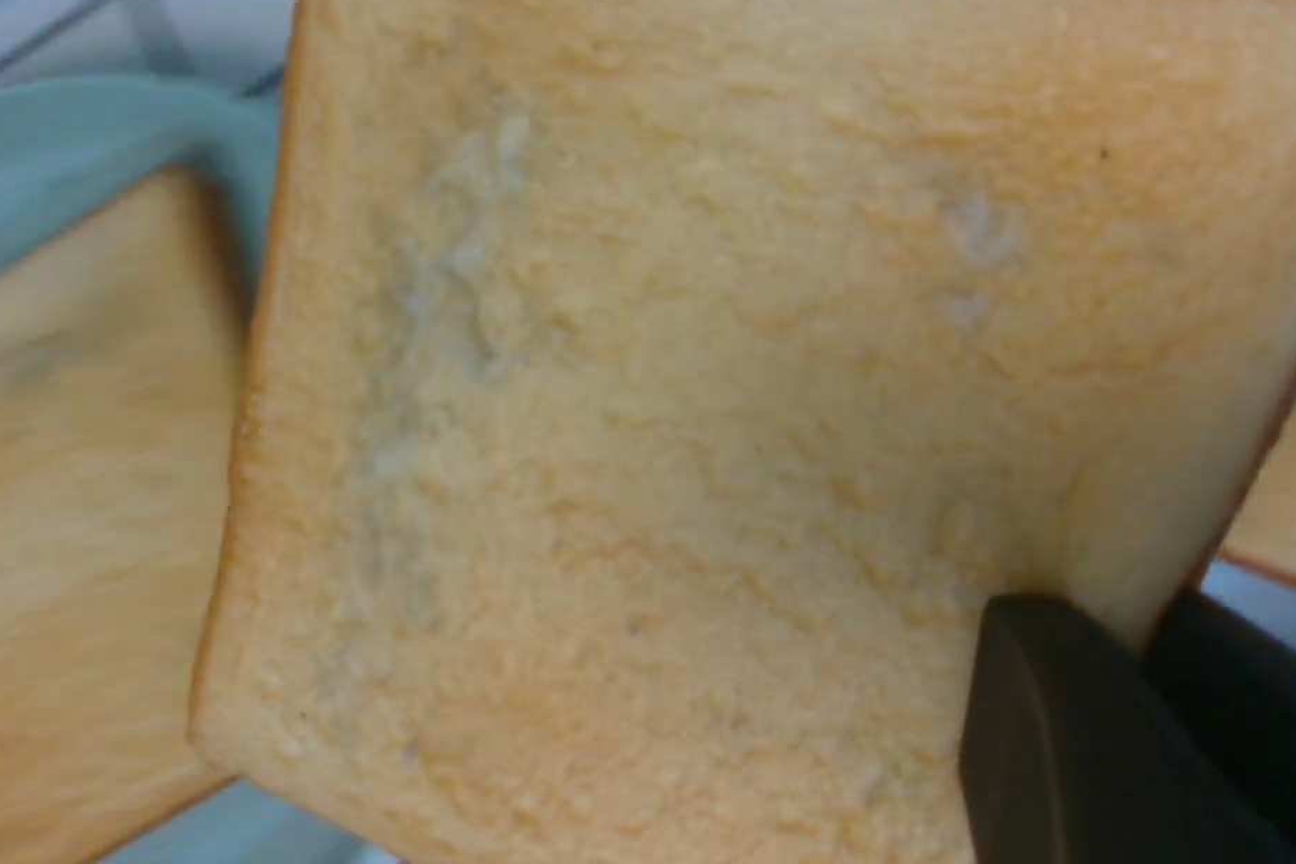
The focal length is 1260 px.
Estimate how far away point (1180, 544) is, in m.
0.105
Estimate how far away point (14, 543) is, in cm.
25.0
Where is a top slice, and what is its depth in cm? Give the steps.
Pixel: (824, 225)
Endpoints: (255, 335), (1257, 461)
Apparent span = sqrt((1257 - 255)^2 + (461 - 335)^2) = 1010 px
Real span: about 9.6 cm
Depth = focal length * real span / apparent span = 1260 * 9.6 / 1010 = 12.0 cm
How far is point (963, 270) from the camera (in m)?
0.111
